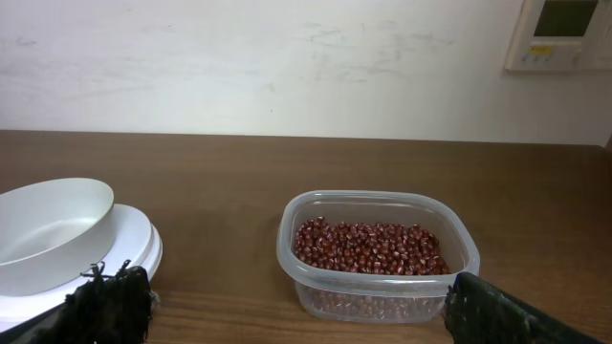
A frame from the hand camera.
Operator: Is the bowl at (55, 228) leftward or rightward of the gripper? Answer in a sentence.
Robot: Relative to the gripper, the bowl at (55, 228) is on the left.
Operator: How far in front of the tool tip does the bowl at (55, 228) sit along the gripper's axis, ignoring sideways offset (centimeters)? A rough figure will do. Answer in a sentence.
Robot: Looking down the gripper's axis, the fingertips are behind the bowl at (55, 228) by 18 centimeters.
